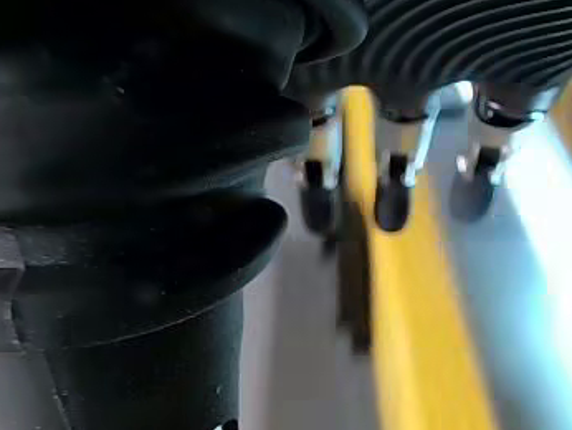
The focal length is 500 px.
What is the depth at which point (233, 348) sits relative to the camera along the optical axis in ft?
0.273

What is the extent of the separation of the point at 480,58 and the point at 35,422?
0.342 feet

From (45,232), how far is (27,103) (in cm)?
1.5

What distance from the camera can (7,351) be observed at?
0.065 meters

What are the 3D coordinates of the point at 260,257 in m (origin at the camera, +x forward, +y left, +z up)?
(0.076, 0.004, -0.007)

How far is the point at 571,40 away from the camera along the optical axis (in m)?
0.101

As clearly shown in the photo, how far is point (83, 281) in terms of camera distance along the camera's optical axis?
0.210 ft

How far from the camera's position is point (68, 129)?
2.27 inches

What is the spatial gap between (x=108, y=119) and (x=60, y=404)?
0.040m

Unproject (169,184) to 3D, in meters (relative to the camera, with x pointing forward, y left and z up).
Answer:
(0.063, 0.014, 0.003)

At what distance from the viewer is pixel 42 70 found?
0.055 metres

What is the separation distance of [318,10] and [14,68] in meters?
0.037

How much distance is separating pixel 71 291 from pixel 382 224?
0.138 metres

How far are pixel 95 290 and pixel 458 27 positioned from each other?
0.079m

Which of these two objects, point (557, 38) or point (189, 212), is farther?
point (557, 38)

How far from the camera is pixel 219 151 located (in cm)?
6.6

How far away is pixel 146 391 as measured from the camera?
74mm

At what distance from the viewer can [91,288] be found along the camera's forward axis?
6.4 centimetres

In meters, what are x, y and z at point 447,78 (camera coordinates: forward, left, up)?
(0.111, -0.035, 0.029)
